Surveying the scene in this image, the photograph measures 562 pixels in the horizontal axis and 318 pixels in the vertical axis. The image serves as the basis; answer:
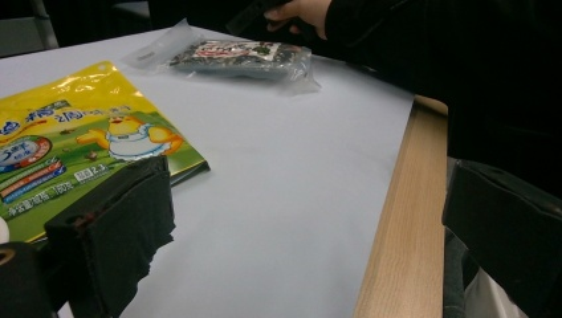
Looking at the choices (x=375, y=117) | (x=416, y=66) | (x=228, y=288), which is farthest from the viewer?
(x=416, y=66)

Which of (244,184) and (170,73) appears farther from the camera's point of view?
(170,73)

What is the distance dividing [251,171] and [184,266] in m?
0.097

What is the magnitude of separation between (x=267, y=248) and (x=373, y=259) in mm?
74

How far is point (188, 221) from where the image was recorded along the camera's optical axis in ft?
0.617

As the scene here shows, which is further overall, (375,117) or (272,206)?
(375,117)

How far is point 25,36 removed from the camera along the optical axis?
4.496ft

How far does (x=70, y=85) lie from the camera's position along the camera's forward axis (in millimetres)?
291

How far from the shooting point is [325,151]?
0.904ft

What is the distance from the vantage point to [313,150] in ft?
0.905

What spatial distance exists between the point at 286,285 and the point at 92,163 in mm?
150

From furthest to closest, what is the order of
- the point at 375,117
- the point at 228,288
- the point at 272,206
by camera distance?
the point at 375,117 > the point at 272,206 > the point at 228,288

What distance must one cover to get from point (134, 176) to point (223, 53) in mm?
367

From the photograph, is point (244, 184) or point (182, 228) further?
point (244, 184)

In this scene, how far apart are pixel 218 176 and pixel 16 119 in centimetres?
17.7

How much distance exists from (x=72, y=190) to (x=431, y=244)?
24.6cm

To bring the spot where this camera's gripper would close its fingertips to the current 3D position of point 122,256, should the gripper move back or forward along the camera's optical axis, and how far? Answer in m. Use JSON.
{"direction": "back", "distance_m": 0.047}

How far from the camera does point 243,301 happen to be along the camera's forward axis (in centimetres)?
14.9

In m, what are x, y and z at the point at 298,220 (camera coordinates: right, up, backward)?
(0.013, -0.043, -0.200)

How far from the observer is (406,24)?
37.4 centimetres

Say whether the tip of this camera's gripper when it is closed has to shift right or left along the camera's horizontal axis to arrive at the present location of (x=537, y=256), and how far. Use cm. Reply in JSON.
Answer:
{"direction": "right", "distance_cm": 4.6}

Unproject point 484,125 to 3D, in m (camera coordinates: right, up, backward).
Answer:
(0.257, 0.042, -0.357)

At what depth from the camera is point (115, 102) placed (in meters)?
0.279

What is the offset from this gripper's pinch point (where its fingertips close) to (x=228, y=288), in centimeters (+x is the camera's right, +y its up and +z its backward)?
(-3.8, -6.3, -4.2)

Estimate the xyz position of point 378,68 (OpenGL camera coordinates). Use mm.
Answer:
(154, 141, -447)

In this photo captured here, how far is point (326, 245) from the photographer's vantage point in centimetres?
18.6

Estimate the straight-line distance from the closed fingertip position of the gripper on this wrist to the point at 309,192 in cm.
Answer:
11.6
